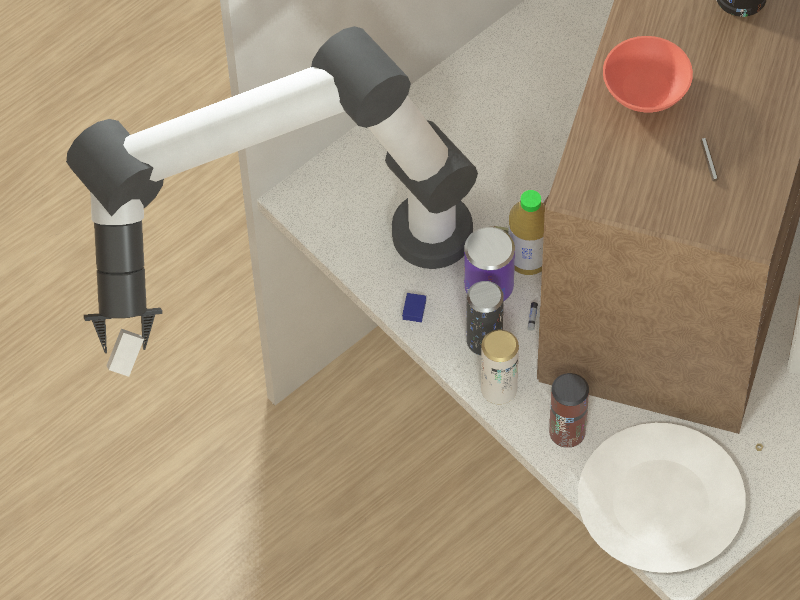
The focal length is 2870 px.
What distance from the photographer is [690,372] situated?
4.043 metres

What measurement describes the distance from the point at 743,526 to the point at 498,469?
2.758 feet

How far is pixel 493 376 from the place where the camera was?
410.9 cm

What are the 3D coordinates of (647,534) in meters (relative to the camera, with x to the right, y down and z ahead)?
(0.351, 0.332, 4.066)

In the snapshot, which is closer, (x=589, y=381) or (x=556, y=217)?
(x=556, y=217)

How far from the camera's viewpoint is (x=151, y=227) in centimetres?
511.0

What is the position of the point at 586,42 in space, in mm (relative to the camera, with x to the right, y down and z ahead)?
(293, -405, 4510)

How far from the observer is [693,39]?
3.934 metres

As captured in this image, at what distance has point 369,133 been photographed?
14.531 feet

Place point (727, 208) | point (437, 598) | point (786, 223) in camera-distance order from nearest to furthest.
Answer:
point (727, 208) → point (786, 223) → point (437, 598)

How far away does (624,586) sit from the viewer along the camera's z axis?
4736mm

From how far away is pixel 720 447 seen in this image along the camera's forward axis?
4114 millimetres

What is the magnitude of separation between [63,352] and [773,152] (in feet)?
5.259

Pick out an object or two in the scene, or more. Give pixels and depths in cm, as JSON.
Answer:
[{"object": "block", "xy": [125, 352], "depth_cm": 396.7}]

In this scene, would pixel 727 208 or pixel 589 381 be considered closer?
pixel 727 208

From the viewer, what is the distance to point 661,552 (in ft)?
13.277

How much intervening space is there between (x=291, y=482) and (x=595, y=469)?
875 millimetres

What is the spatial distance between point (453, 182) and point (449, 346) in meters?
0.258
